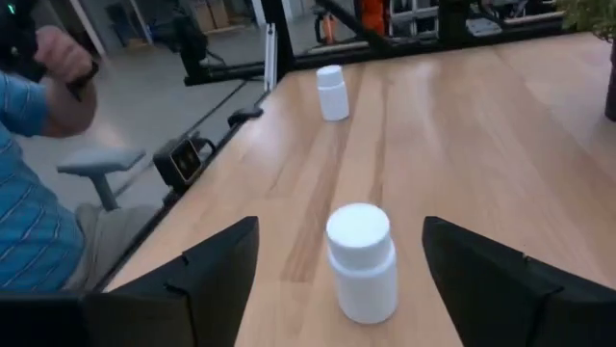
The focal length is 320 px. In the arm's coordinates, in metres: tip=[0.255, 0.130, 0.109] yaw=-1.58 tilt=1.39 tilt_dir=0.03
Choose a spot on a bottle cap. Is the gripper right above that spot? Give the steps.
Bottle cap: at (360, 244)
Spot straight below the gripper: below the picture
Offset right in the picture ≈ 0.005 m
Offset up in the picture ≈ 0.039 m
Picture right, in the arm's axes = (cos(yaw), sin(yaw)) = (cos(-1.58), sin(-1.58)) = (-0.009, -1.000)
Picture up, in the arm's axes = (-sin(yaw), cos(yaw)) = (1.000, -0.009)
Move = offset right · picture right + offset up · picture up = 0.005 · (-0.009, -1.000) + 0.039 · (1.000, -0.009) = (0.039, -0.005) m
Target = tip + move = (0.255, 0.130) + (0.039, -0.005) = (0.294, 0.125) m
Distance to move = √(0.039² + (-0.005)²) = 0.039 m
Lined up (within 0.02 m)? 0.039 ≥ 0.02, so no
